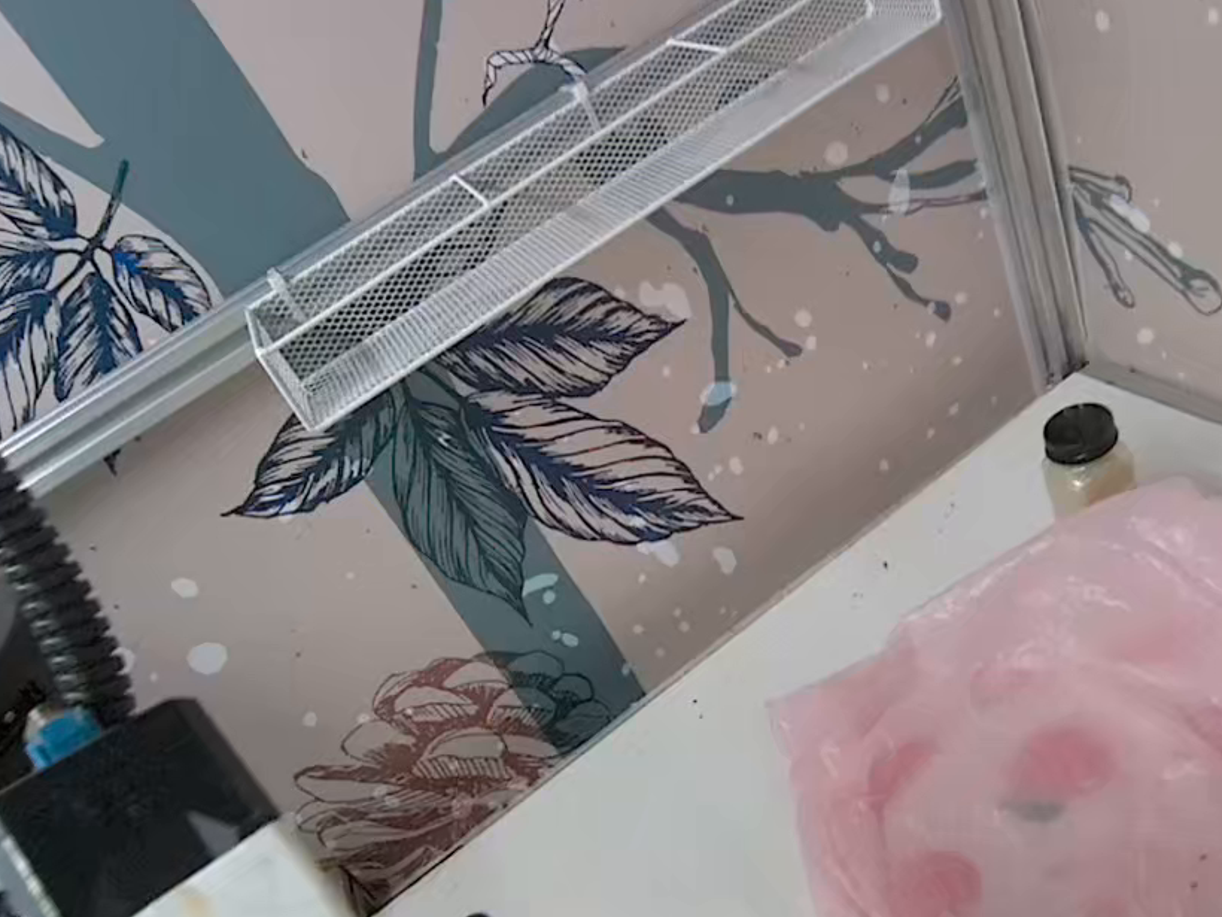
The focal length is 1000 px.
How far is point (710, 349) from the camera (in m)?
0.761
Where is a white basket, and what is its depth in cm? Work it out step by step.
Pixel: (443, 260)
Endpoints: (559, 97), (638, 218)
Size in pixels = √((638 - 559)² + (218 - 97)²) = 145 px
Real size ≈ 9.3 cm
Depth = focal length × real size / size in pixels = 1000 × 9.3 / 145 = 64.1 cm
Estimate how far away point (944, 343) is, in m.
0.850
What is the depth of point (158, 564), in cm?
65.2
